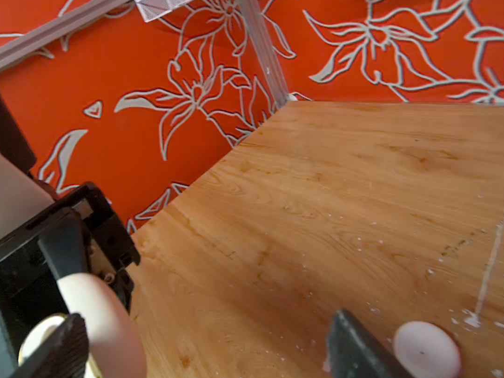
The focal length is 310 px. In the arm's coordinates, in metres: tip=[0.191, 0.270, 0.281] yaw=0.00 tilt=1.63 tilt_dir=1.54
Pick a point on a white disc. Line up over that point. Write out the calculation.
White disc: pixel (426, 351)
Going straight down, the gripper lands: below the picture
Gap right in the picture ~ 0.093 m
Gap up in the picture ~ 0.118 m
Picture right, in the arm's axes = (cos(yaw), sin(yaw)) = (cos(0.00), sin(0.00)) = (1.000, 0.000)
Picture up, in the arm's axes = (-sin(yaw), cos(yaw)) = (0.000, 1.000)
Move = gap right * picture right + gap up * picture up = 0.093 * (1.000, 0.000) + 0.118 * (0.000, 1.000) = (0.093, 0.118) m
New position = tip + move = (0.191, 0.270) + (0.093, 0.118) = (0.284, 0.388) m
Length of the move = sqrt(0.093**2 + 0.118**2) = 0.150 m
Lined up already (within 0.02 m)? 0.150 >= 0.02, so no
